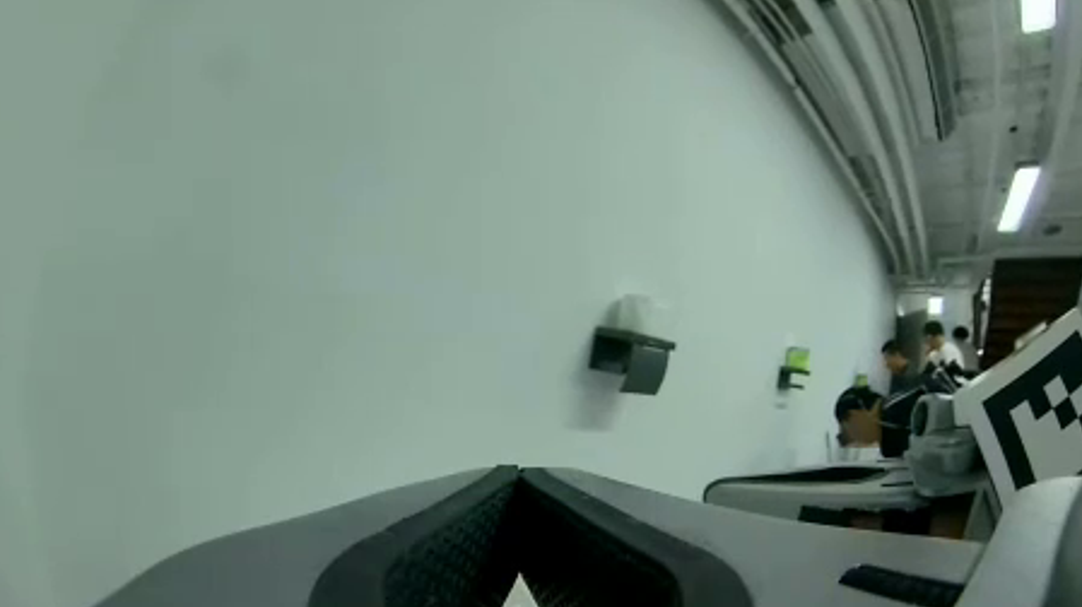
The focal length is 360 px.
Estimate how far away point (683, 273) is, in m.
0.997
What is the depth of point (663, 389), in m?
0.962
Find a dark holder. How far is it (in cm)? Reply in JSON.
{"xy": [632, 355], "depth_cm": 74.7}
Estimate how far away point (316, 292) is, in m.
0.540
